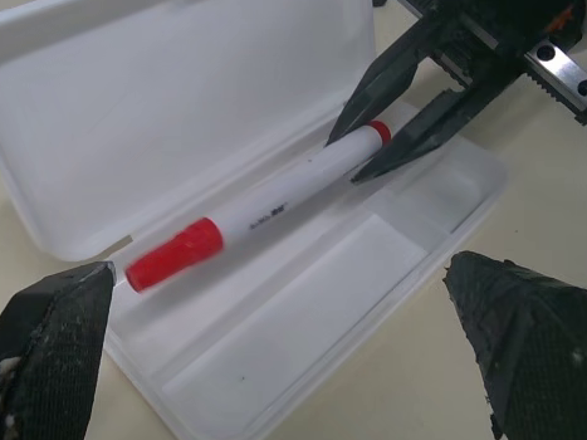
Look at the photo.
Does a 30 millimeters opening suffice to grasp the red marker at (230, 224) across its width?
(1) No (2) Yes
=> (2) Yes
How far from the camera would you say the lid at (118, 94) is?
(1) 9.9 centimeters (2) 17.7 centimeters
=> (2) 17.7 centimeters
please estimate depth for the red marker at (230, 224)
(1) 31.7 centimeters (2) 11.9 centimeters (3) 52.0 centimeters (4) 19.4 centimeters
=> (4) 19.4 centimeters
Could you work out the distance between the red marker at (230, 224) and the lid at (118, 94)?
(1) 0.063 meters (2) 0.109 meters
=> (1) 0.063 meters
